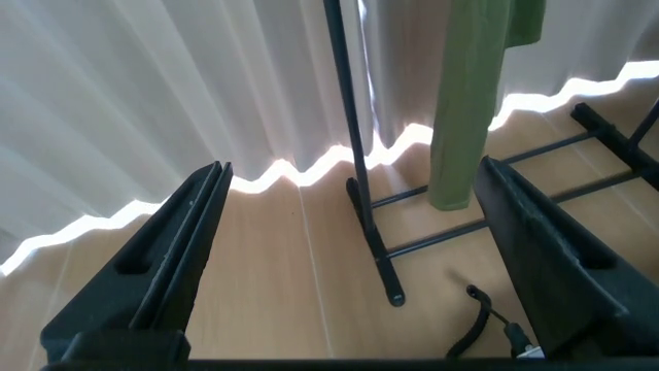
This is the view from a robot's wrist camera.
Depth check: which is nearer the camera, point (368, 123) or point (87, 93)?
Point (87, 93)
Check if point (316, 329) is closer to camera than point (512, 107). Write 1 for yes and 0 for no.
1
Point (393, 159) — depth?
~1.106 metres
